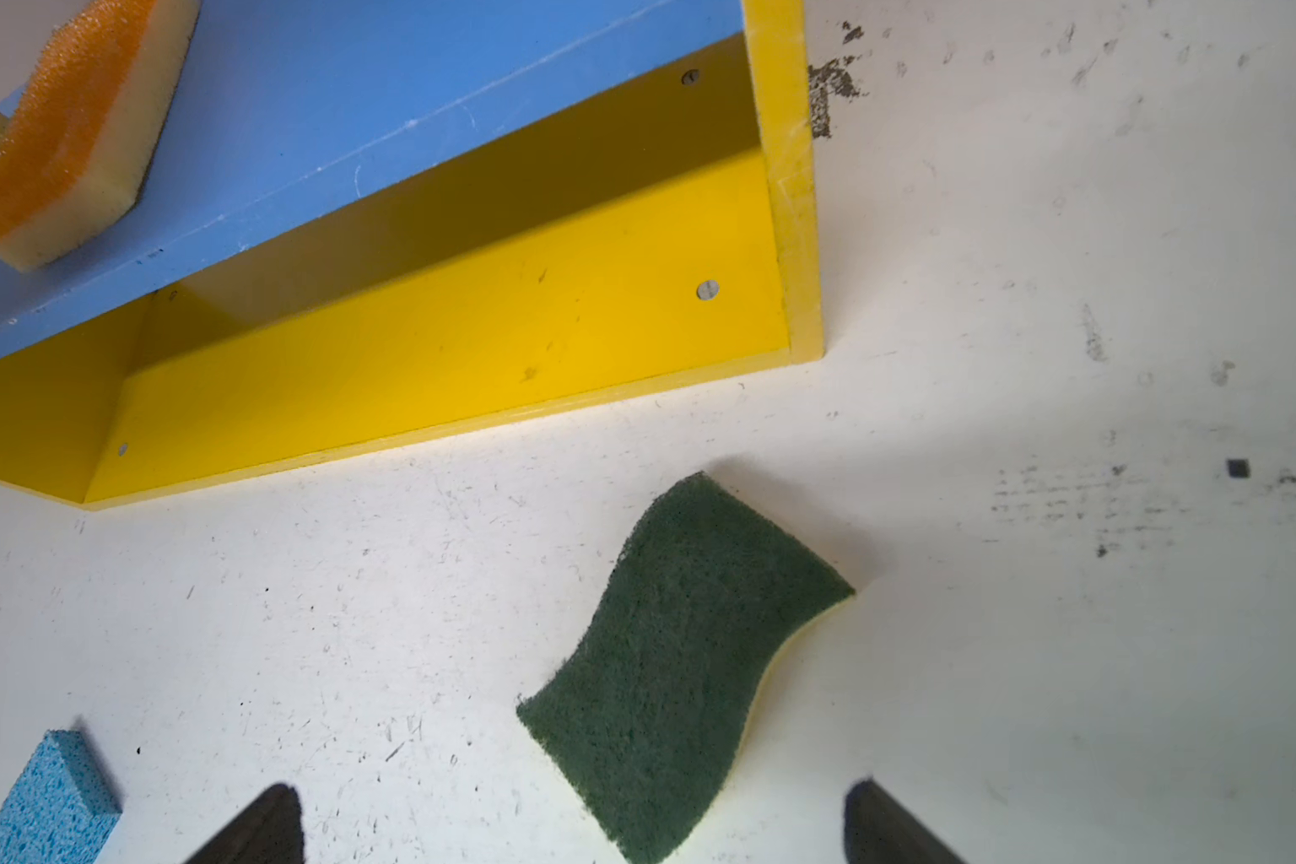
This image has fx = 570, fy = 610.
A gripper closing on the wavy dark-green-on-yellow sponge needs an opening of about 6.1 cm.
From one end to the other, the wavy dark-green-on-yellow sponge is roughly 11.0 cm.
